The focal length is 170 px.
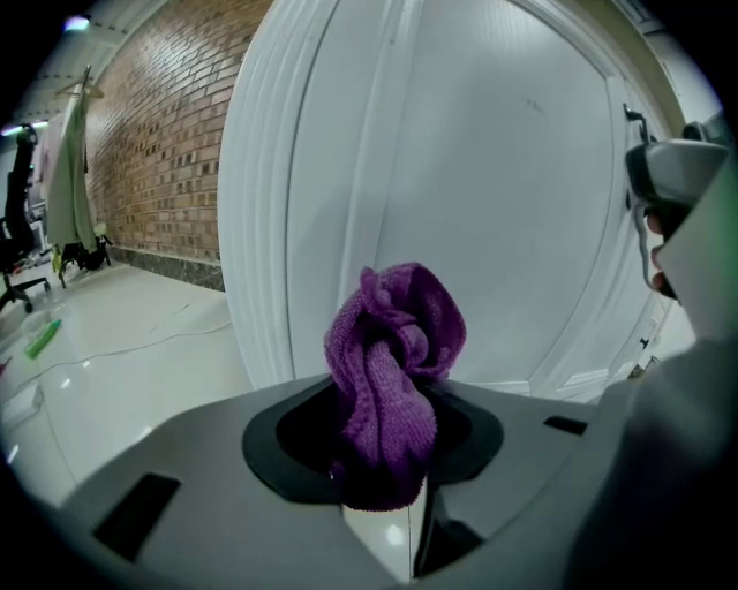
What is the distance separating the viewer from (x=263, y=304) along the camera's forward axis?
0.11 m

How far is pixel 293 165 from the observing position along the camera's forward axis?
7.3cm

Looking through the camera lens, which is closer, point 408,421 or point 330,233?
point 408,421

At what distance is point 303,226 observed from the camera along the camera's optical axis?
87 millimetres

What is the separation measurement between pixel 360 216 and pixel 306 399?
92 millimetres

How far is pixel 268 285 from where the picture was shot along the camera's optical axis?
102 millimetres

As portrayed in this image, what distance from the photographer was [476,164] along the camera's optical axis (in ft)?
0.23

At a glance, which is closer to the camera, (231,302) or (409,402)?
(409,402)

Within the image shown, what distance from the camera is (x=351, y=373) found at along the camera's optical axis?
0.250 feet

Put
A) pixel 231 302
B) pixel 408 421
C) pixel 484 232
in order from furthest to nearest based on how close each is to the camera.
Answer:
pixel 231 302 → pixel 484 232 → pixel 408 421

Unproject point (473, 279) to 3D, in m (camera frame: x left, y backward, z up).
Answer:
(-0.063, -0.097, 0.007)

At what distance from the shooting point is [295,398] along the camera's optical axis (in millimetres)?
67

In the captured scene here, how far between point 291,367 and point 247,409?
3.22 inches

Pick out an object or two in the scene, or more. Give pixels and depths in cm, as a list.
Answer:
- bunched wad (392, 357): 7.9 cm

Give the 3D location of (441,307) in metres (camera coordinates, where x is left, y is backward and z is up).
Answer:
(-0.040, -0.093, -0.009)

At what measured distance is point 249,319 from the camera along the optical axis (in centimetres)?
11.6

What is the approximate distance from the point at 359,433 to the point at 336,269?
0.08 meters

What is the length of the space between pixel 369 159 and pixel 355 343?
0.09 metres
